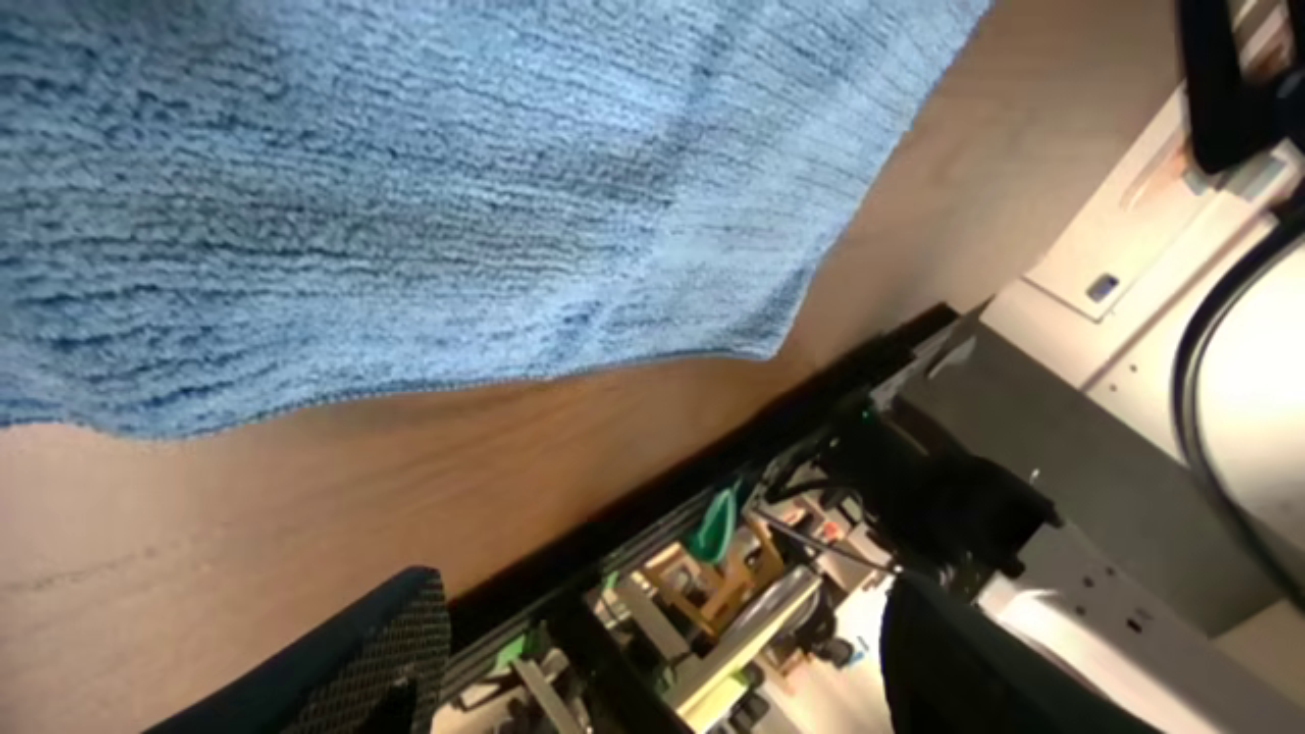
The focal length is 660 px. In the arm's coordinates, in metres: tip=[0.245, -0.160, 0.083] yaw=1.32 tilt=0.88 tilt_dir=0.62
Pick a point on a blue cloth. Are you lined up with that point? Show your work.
Blue cloth: at (355, 196)
Where the gripper would land if lowered vertically: (342, 254)
Gap right in the image ≈ 0.007 m
Gap up in the image ≈ 0.009 m
Image right, in the arm's axes = (cos(yaw), sin(yaw)) = (cos(1.32), sin(1.32)) = (0.248, 0.969)
Image up, in the arm's axes = (-sin(yaw), cos(yaw)) = (-0.969, 0.248)
Move = gap right * image right + gap up * image up = 0.007 * (0.248, 0.969) + 0.009 * (-0.969, 0.248) = (-0.007, 0.009) m
Target = tip + move = (0.245, -0.160) + (-0.007, 0.009) = (0.238, -0.151) m
Distance to move = sqrt((-0.007)^2 + 0.009^2) = 0.011 m
Lined up (within 0.02 m)? 0.011 < 0.02, so yes
